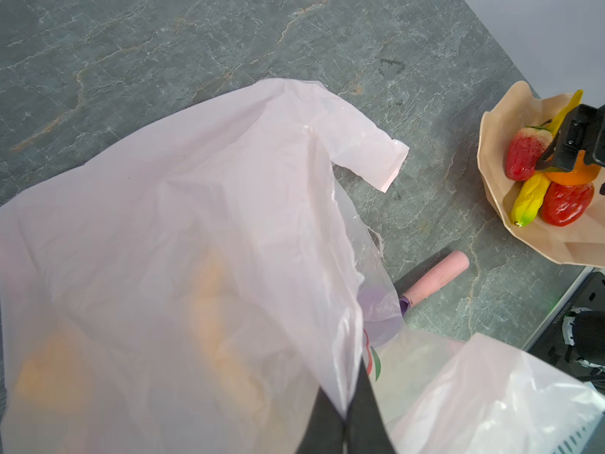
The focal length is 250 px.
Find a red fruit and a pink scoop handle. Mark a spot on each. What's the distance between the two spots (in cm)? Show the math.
Red fruit: pixel (530, 142), depth ≈ 34.2 cm
Pink scoop handle: pixel (454, 263), depth ≈ 31.7 cm
Offset across the image ≈ 18.7 cm
Depth offset = 34.2 − 31.7 = 2.5 cm
Distance = √(offset across the image² + depth offset²) = √(18.7² + 2.5²) = 18.9 cm
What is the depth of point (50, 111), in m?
0.280
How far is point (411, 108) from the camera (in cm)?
39.0
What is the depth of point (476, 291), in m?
0.339
